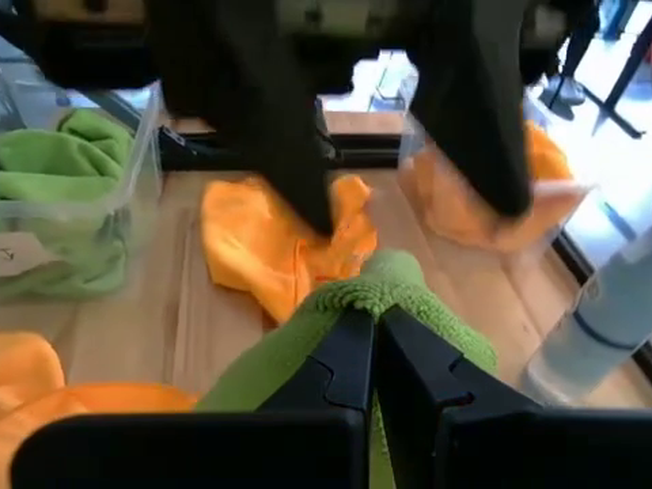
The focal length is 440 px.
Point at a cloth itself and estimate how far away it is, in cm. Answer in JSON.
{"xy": [270, 260], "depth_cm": 52.5}
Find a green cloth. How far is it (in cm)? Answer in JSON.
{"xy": [60, 165], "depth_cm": 46.4}
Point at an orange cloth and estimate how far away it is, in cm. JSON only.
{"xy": [461, 218], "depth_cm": 55.8}
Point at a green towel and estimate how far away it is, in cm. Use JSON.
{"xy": [389, 285], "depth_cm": 10.9}
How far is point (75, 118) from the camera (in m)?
0.527
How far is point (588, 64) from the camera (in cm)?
349.6
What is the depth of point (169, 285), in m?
0.501
